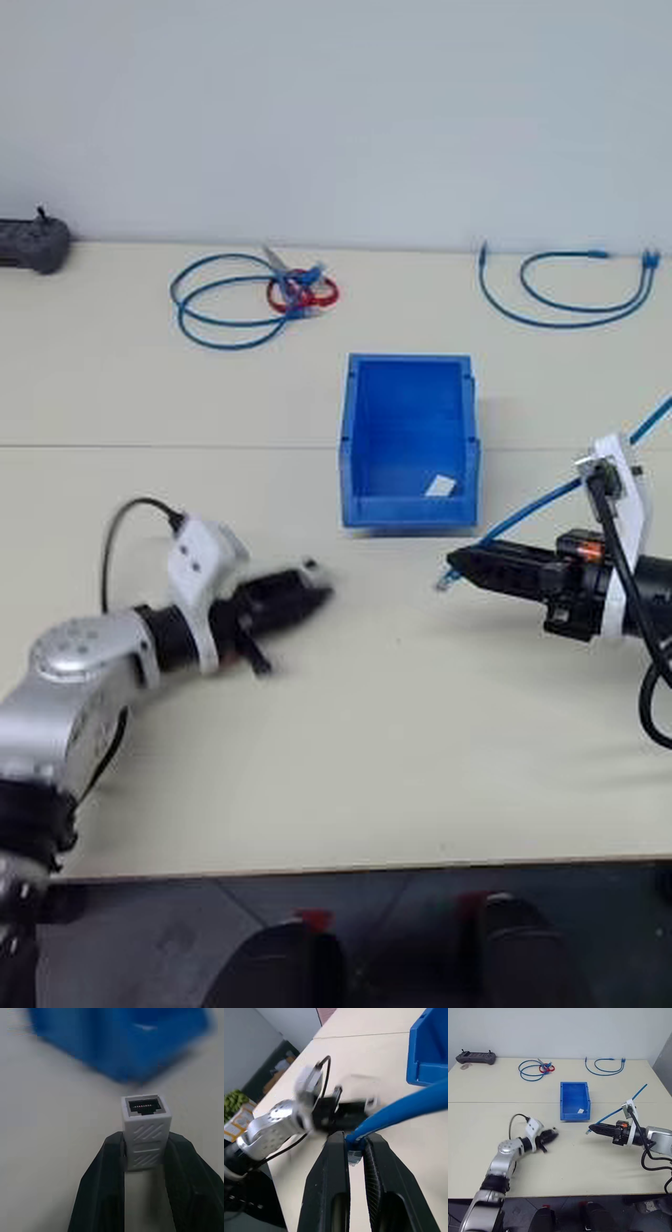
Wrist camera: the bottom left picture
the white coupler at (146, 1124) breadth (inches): 0.8
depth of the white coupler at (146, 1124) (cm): 7.8
